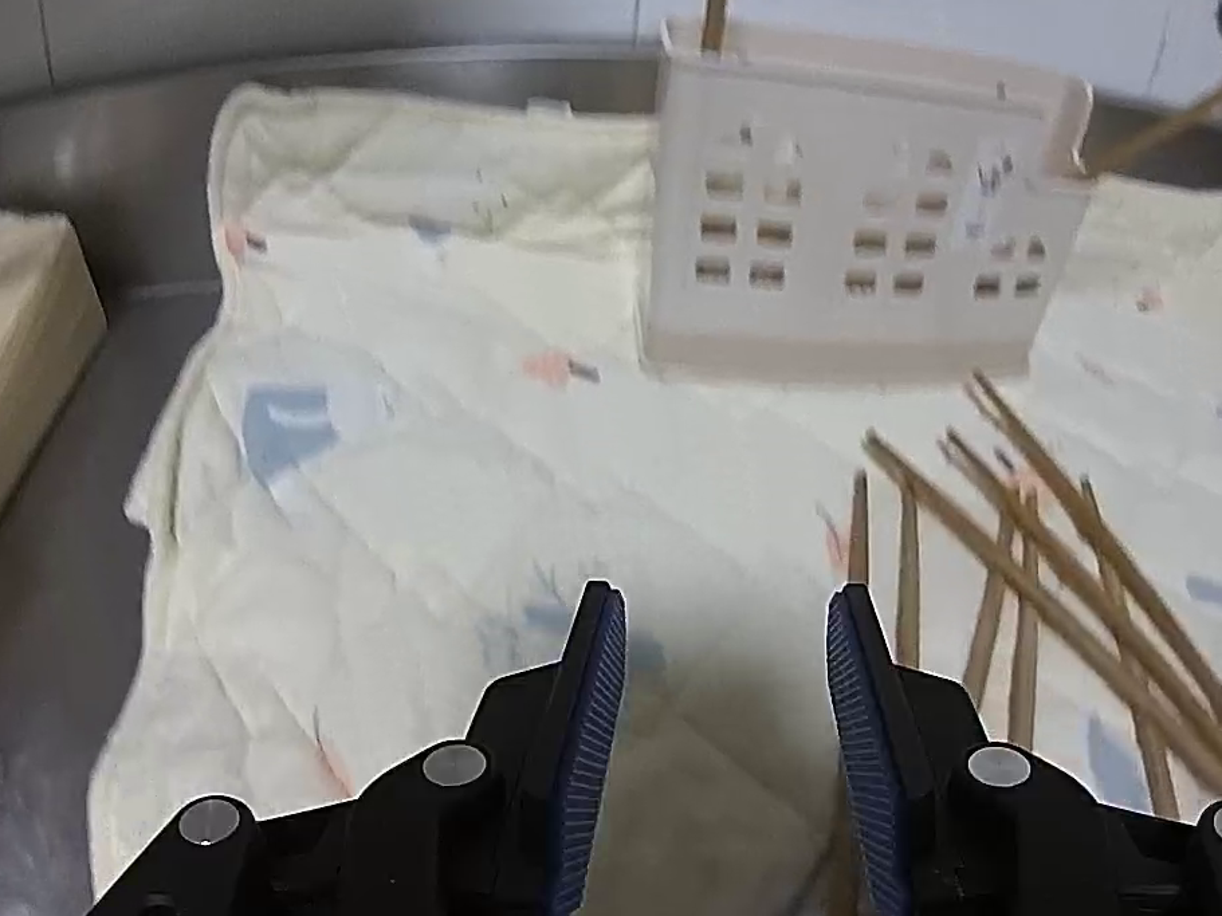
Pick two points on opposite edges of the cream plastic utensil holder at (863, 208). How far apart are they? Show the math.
Real size ≈ 15.3 cm
Edges: (853, 382), (883, 43)
Size in the image = √((883 − 853)² + (382 − 43)²) = 340 px
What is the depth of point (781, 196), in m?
0.310
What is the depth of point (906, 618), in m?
0.272
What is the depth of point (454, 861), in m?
0.065
